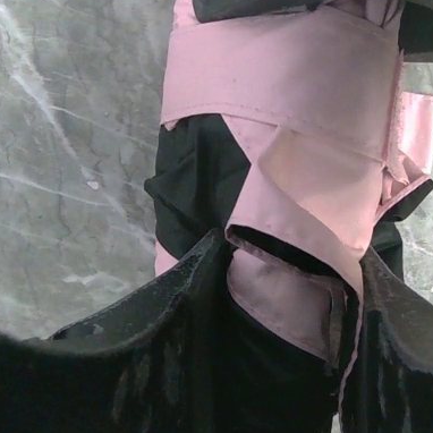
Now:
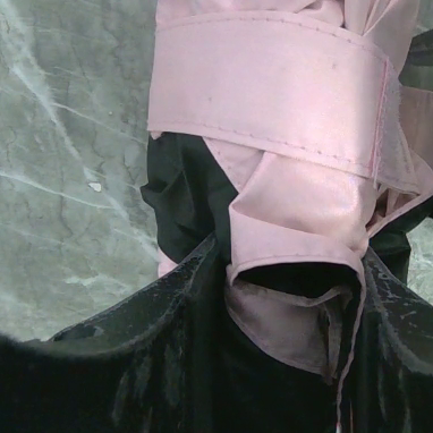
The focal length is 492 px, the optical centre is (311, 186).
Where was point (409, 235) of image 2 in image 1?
[401, 224]
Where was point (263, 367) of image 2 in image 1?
moved
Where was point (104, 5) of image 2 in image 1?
[98, 14]
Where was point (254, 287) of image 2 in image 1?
moved
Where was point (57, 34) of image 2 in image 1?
[54, 42]
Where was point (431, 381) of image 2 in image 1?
on the gripper
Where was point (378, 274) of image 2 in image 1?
on the gripper
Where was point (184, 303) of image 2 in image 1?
on the gripper
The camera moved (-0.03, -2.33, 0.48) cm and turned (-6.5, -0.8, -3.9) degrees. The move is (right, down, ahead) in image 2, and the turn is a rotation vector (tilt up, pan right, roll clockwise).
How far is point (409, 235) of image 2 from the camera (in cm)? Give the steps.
In image 1: (401, 224)
Lens distortion: small
Without the rotation = (401, 224) rotated by (6.5, 0.8, 3.9) degrees = (407, 174)
Parallax in y = 174 - 235 = -61 px
Pixels from centre = 174 - 186 = -12 px
Depth = (focal length * move down - pixels from centre * move ahead) / parallax = (492 * (-2.33) - (-12) * 0.48) / (-61) = (-1146.36 - (-5.76)) / (-61) = -1140.6 / (-61) = 18.7 cm
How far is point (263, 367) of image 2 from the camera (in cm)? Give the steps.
In image 1: it moved, so can't triangulate
Depth ≈ 11.4 cm
